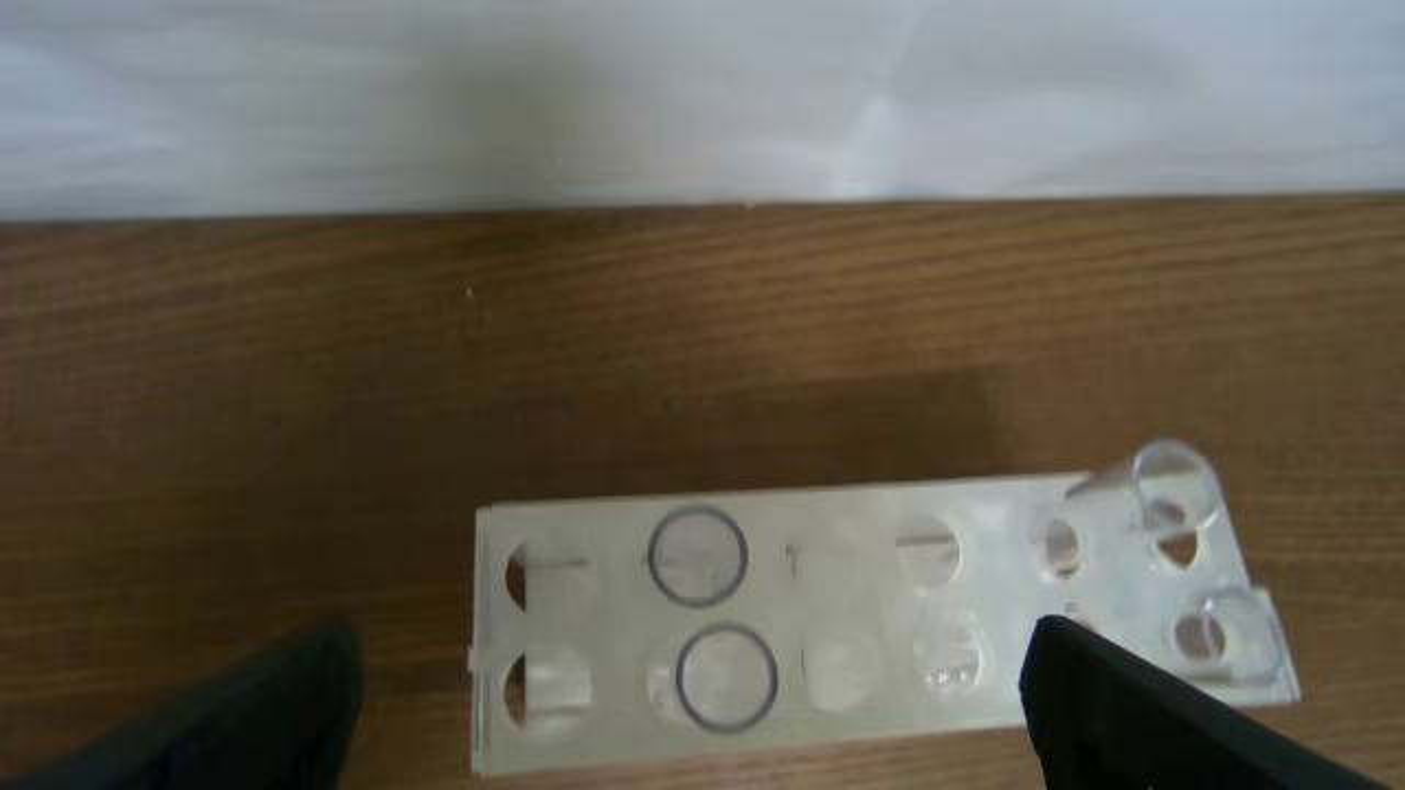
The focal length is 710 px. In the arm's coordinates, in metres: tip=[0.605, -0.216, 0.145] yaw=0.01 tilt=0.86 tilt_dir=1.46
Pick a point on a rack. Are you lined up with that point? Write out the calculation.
Rack: pixel (855, 637)
Spot straight below the gripper: (663, 668)
Error right in the image ≈ 0.041 m
Error up in the image ≈ 0.009 m
Image right, in the arm's axes = (cos(yaw), sin(yaw)) = (cos(0.01), sin(0.01)) = (1.000, 0.010)
Image up, in the arm's axes = (-sin(yaw), cos(yaw)) = (-0.010, 1.000)
Move = error right × image right + error up × image up = 0.041 × (1.000, 0.010) + 0.009 × (-0.010, 1.000) = (0.041, 0.009) m
New position = tip + move = (0.605, -0.216) + (0.041, 0.009) = (0.646, -0.207) m
Distance to move = √(0.041² + 0.009²) = 0.042 m
Lined up (within 0.02 m)? 0.042 ≥ 0.02, so no
